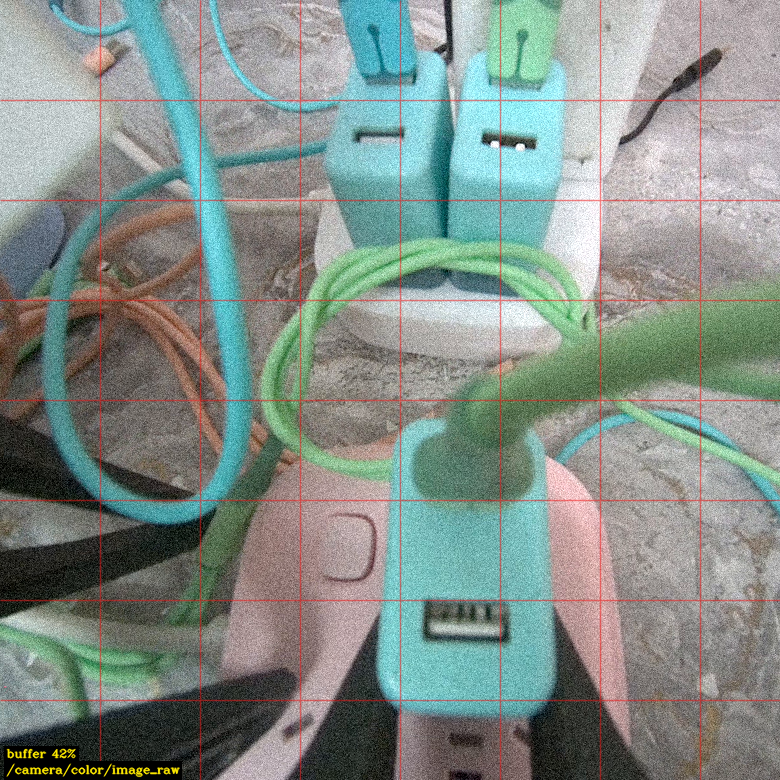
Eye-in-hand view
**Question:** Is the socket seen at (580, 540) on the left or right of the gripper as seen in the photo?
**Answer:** The answer is right.

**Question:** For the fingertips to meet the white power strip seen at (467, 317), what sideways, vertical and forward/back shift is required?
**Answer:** The move is 0.6 cm to the right, 4.3 cm up and 6.9 cm forward.

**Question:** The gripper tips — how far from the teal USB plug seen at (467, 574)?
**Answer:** About 3.7 cm from the teal USB plug seen at (467, 574).

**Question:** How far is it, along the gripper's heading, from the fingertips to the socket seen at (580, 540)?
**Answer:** Around 1.9 cm forward.

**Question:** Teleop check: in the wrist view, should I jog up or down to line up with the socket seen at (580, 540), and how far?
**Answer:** Offset is 0.4 cm up.

